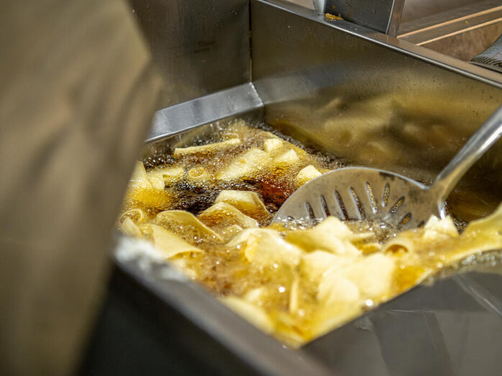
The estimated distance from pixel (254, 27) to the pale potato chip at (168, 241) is 334mm.
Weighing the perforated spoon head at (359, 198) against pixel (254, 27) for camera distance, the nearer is the perforated spoon head at (359, 198).
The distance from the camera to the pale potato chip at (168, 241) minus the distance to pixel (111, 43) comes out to 173mm.
